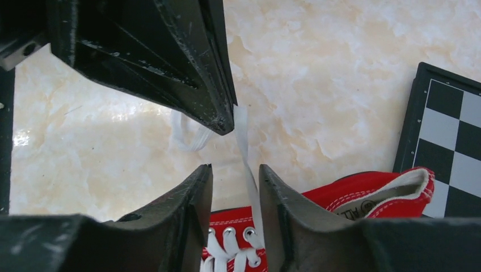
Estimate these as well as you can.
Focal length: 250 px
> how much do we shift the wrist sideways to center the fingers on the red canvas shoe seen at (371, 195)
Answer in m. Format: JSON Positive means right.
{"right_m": 0.094}
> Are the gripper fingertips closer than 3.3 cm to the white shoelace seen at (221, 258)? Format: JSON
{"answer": false}
